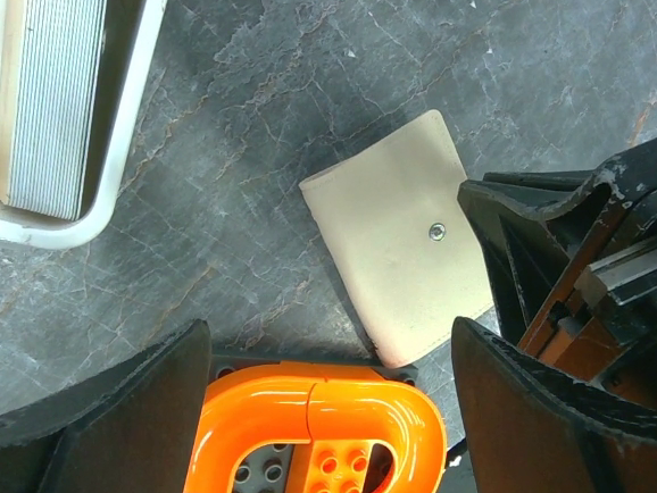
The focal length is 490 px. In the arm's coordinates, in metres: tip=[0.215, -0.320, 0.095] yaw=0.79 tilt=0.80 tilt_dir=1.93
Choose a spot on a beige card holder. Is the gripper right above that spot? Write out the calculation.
Beige card holder: at (382, 195)
Where the gripper would land: (258, 280)
Offset right in the picture ≈ 0.051 m
Offset up in the picture ≈ 0.038 m
Picture right, in the arm's axes = (cos(yaw), sin(yaw)) = (cos(0.79), sin(0.79)) = (0.704, 0.710)
Picture up, in the arm's axes = (-sin(yaw), cos(yaw)) = (-0.710, 0.704)
Move = offset right × picture right + offset up × picture up = 0.051 × (0.704, 0.710) + 0.038 × (-0.710, 0.704) = (0.009, 0.063) m
Target = tip + move = (0.215, -0.320) + (0.009, 0.063) = (0.224, -0.257) m
Length of the move = √(0.009² + 0.063²) = 0.064 m
Lined up (within 0.02 m)? 0.064 ≥ 0.02, so no
